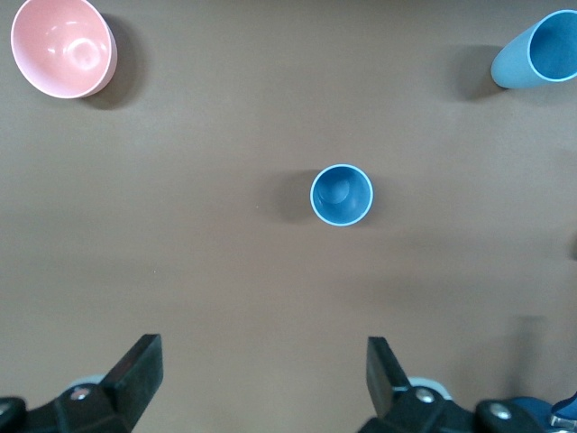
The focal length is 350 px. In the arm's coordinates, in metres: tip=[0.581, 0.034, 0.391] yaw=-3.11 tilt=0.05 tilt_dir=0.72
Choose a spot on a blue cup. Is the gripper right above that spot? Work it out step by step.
Blue cup: pixel (341, 189)
Spot straight below the gripper: (290, 219)
Offset right in the image ≈ 0.080 m
Offset up in the image ≈ 0.047 m
Image right, in the arm's axes = (cos(yaw), sin(yaw)) = (cos(-3.11), sin(-3.11)) = (-1.000, -0.032)
Image up, in the arm's axes = (-sin(yaw), cos(yaw)) = (0.032, -1.000)
Move = offset right × image right + offset up × image up = 0.080 × (-1.000, -0.032) + 0.047 × (0.032, -1.000) = (-0.078, -0.050) m
Target = tip + move = (0.581, 0.034) + (-0.078, -0.050) = (0.503, -0.016) m
Length of the move = √((-0.078)² + (-0.050)²) = 0.093 m
Lined up (within 0.02 m)? 0.093 ≥ 0.02, so no
